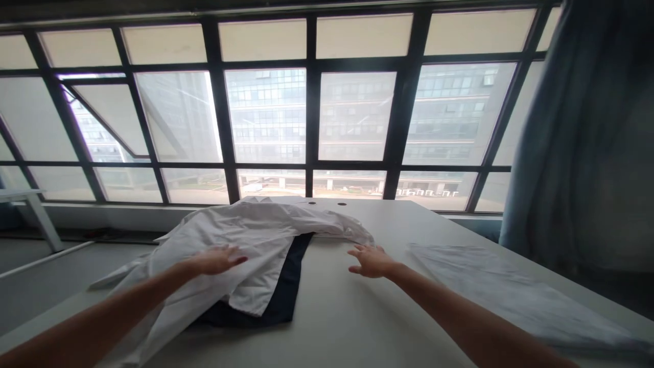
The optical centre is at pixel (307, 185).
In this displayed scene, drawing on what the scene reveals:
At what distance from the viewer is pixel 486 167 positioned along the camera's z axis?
1.696 meters

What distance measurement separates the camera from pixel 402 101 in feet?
4.673

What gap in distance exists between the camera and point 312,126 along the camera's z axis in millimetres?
1467

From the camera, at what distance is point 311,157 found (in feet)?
4.864

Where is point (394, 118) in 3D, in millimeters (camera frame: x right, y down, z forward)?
(783, -804, 1468)

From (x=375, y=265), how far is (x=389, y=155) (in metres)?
1.511

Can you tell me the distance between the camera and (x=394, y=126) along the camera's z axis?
4.867 ft

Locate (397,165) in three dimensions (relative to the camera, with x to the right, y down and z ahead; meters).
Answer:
(0.882, -0.268, 1.599)

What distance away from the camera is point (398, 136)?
1.497 meters

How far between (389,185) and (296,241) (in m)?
1.385

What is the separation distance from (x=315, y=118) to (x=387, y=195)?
1.231 m

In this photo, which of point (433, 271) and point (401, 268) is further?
point (433, 271)

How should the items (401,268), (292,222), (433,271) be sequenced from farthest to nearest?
(292,222) > (433,271) > (401,268)

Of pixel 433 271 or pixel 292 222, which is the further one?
pixel 292 222

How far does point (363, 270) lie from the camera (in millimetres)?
377

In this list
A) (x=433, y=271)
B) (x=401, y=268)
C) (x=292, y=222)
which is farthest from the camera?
(x=292, y=222)

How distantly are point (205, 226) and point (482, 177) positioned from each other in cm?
258.2

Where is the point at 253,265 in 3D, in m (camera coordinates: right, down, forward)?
(-0.143, 0.283, 0.437)

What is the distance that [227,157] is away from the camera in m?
1.662

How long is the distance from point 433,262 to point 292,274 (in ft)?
1.350

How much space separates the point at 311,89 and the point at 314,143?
23.39 inches

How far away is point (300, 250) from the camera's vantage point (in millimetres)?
540
